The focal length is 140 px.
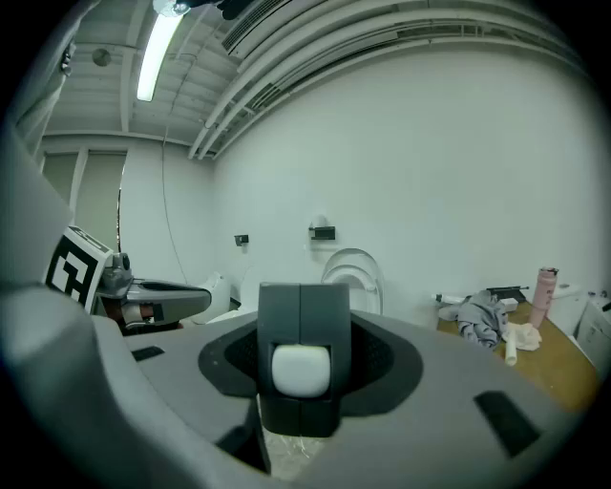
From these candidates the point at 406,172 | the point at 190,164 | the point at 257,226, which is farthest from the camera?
the point at 190,164

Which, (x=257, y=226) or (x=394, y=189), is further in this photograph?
(x=257, y=226)

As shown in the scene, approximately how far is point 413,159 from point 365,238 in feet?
1.956

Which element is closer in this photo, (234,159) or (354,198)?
(354,198)

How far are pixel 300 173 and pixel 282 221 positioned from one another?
47.5cm

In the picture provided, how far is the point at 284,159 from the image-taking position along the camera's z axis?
129.8 centimetres

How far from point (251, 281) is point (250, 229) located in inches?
29.02

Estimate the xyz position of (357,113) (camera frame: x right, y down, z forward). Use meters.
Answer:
(0.370, -0.959, 0.848)

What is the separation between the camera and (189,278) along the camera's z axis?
6.790ft

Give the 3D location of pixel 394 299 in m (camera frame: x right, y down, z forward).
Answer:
(0.566, 0.391, 0.823)

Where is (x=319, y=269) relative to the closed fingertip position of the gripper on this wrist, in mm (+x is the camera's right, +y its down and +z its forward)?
(96, 192, 1054)

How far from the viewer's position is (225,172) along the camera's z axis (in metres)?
2.119

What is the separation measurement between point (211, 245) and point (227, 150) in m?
1.794

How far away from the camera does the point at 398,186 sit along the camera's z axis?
2.532 feet

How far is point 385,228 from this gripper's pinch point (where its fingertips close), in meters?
0.896

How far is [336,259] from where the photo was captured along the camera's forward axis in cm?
84.1

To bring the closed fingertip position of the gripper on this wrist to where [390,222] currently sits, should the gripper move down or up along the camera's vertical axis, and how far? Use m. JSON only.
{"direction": "up", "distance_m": 0.164}

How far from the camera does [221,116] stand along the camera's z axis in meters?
1.517

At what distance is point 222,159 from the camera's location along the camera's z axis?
2213mm

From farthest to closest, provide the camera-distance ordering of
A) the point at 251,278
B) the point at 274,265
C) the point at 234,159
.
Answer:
the point at 234,159 > the point at 274,265 > the point at 251,278

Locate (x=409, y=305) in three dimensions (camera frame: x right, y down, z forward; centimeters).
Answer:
(64.5, 41.9, 76.8)

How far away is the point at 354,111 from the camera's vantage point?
85.8 cm

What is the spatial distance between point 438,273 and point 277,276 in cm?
136.8

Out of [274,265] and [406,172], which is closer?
[406,172]

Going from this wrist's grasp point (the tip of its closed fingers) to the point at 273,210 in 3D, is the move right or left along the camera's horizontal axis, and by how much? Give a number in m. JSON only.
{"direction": "left", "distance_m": 0.351}

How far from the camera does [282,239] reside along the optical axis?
1.387 meters

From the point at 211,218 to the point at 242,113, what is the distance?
197.0 cm
